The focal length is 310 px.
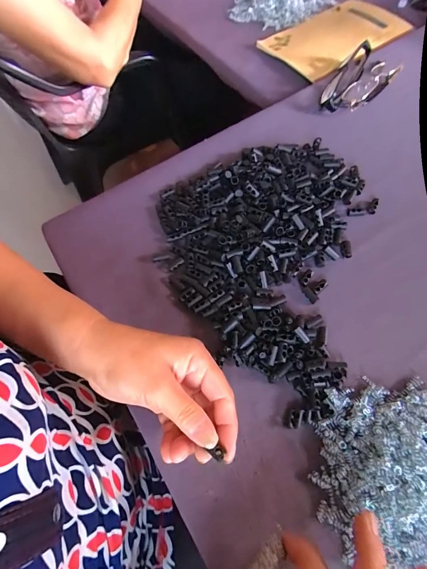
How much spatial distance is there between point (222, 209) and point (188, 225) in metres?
0.043

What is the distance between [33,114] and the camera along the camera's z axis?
65.6 cm

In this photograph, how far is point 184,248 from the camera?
34.7 cm

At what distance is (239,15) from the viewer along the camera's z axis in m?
0.576

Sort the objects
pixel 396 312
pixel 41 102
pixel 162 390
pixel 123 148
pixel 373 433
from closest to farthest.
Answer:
pixel 162 390 < pixel 373 433 < pixel 396 312 < pixel 41 102 < pixel 123 148

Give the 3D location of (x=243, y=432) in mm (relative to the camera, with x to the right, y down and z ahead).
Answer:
(27, 131, 274)

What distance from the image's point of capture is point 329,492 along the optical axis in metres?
0.250

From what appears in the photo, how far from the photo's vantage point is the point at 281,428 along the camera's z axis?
274 mm

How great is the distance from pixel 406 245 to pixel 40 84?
61.4 centimetres

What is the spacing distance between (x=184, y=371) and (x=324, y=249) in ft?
0.656

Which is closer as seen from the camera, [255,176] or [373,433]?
[373,433]

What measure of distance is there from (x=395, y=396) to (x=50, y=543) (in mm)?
279

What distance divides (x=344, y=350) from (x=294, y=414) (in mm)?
79

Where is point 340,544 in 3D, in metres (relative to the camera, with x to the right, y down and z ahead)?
(0.097, 0.200, 0.238)

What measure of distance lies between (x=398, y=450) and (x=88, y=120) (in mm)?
777

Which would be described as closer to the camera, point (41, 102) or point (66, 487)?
point (66, 487)

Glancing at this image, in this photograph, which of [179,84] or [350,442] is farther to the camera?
[179,84]

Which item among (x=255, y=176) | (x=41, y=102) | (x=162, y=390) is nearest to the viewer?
(x=162, y=390)

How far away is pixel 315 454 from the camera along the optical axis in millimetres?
263

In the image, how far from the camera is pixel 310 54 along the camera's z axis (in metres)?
0.502

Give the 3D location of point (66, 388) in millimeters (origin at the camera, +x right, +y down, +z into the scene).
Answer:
(-134, 95, 283)

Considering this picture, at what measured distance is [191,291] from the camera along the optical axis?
1.063ft

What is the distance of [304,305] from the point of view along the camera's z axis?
0.319 m
